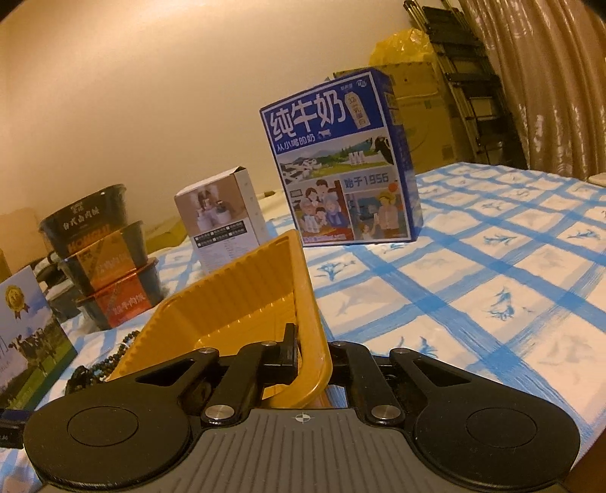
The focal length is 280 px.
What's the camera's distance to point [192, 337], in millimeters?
320 millimeters
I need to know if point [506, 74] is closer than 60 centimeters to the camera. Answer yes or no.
no
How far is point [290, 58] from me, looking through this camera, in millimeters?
1128 millimeters
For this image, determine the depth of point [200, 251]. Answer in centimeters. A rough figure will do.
55 centimeters
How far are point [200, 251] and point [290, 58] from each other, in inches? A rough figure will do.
45 inches
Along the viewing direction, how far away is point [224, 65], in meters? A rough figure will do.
1.08 meters
